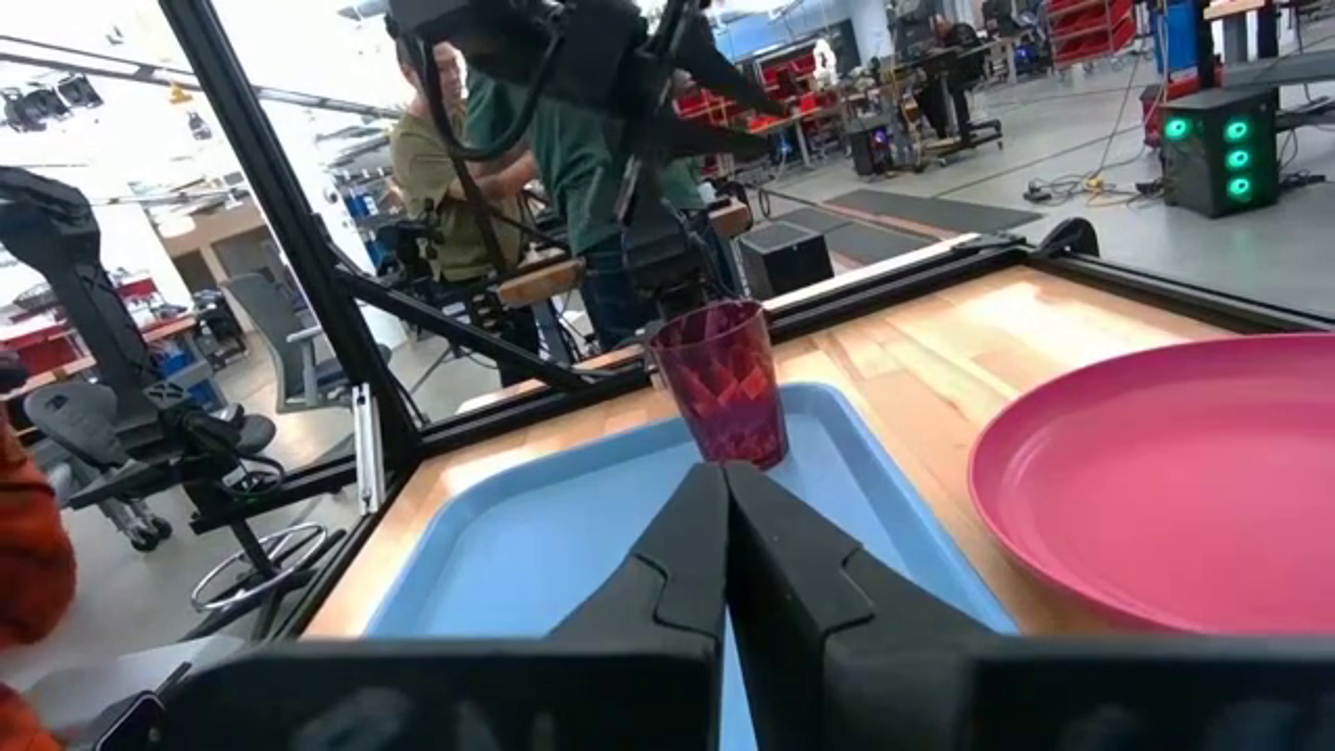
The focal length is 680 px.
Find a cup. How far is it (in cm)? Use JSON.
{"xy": [712, 351], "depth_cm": 43.8}
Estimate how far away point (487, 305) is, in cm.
196.6
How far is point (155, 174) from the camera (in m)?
4.215
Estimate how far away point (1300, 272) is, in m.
2.176
